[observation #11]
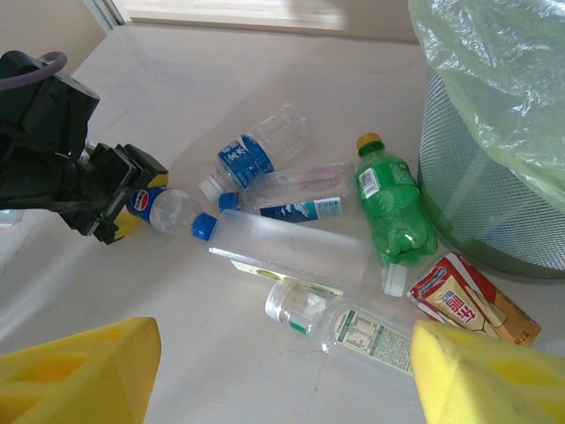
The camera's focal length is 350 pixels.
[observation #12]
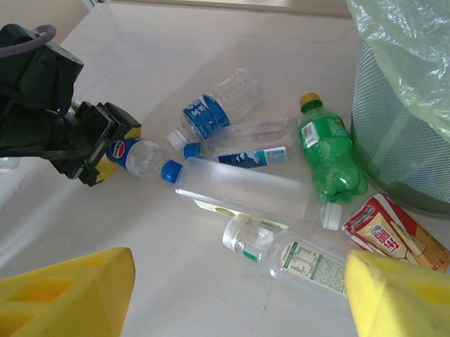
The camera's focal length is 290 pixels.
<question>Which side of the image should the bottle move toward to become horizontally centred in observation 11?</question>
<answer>Left</answer>
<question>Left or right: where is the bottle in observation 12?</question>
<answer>Right</answer>
